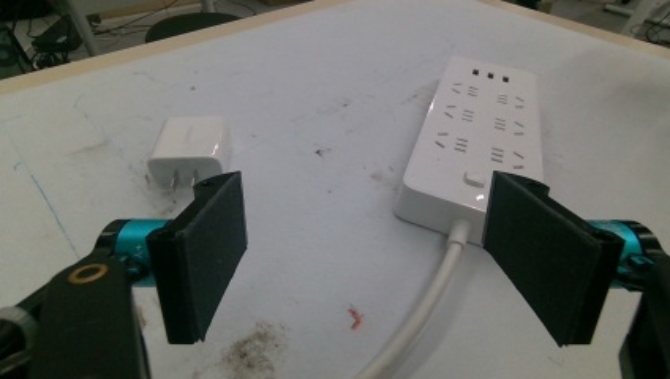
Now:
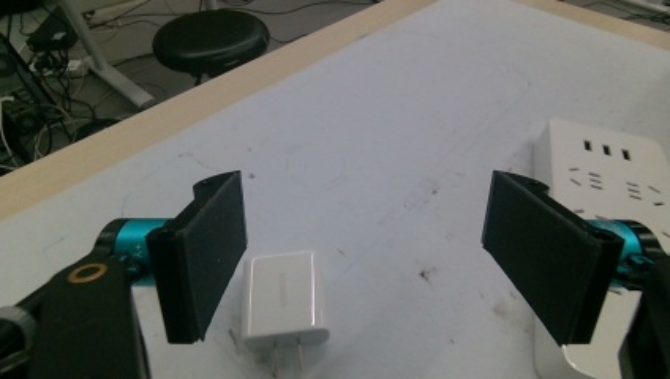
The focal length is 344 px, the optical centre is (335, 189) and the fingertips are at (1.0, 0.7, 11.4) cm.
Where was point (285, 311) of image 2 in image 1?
[187, 147]
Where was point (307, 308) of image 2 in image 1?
[205, 146]
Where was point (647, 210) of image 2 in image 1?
[507, 110]
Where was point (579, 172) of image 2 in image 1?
[461, 86]
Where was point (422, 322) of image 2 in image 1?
[308, 179]
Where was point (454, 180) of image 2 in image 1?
[364, 99]
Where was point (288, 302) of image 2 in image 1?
[191, 142]
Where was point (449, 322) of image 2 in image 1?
[331, 181]
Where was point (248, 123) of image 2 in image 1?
[200, 58]
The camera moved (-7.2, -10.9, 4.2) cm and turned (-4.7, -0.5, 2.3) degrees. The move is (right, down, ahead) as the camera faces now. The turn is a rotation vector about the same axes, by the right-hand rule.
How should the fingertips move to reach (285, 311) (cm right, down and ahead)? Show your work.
Match in image 1: (187, 147)
Lens distortion: small
With the camera's turn undone = (187, 147) rotated by (4.7, 0.5, -2.3) degrees = (187, 124)
Disparity in y = 124 - 311 = -187 px
Pixels from centre = 124 - 189 = -65 px
Depth = (focal length × move down - pixels from centre × move ahead) / disparity = (344 × (-10.9) - (-65) × 4.2) / (-187) = (-3749.6 - (-273)) / (-187) = -3476.6 / (-187) = 18.6 cm
Right of the camera = (x - centre x) × depth / focal length = (285 - 335) × 18.6 / 344 = -2.7 cm
Down from the camera = (y - centre y) × depth / focal length = (311 - 189) × 18.6 / 344 = 6.6 cm
Offset = (right, down, depth) - fingertips = (-2.7, 6.6, 18.6) - (1.0, 0.7, 11.4) = (-3.7, 5.9, 7.2) cm
Between the fingers? no
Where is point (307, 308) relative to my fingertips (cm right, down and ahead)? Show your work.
Match in image 1: (205, 146)
Lens distortion: small
With the camera's turn undone = (205, 146) rotated by (4.7, 0.5, -2.3) degrees = (205, 122)
Disparity in y = 122 - 308 = -186 px
Pixels from centre = 122 - 189 = -67 px
Depth = (focal length × move down - pixels from centre × move ahead) / disparity = (344 × (-10.9) - (-67) × 4.2) / (-186) = (-3749.6 - (-281.4)) / (-186) = -3468.2 / (-186) = 18.6 cm
Right of the camera = (x - centre x) × depth / focal length = (307 - 335) × 18.6 / 344 = -1.5 cm
Down from the camera = (y - centre y) × depth / focal length = (308 - 189) × 18.6 / 344 = 6.4 cm
Offset = (right, down, depth) - fingertips = (-1.5, 6.4, 18.6) - (1.0, 0.7, 11.4) = (-2.5, 5.7, 7.2) cm
Between the fingers? no
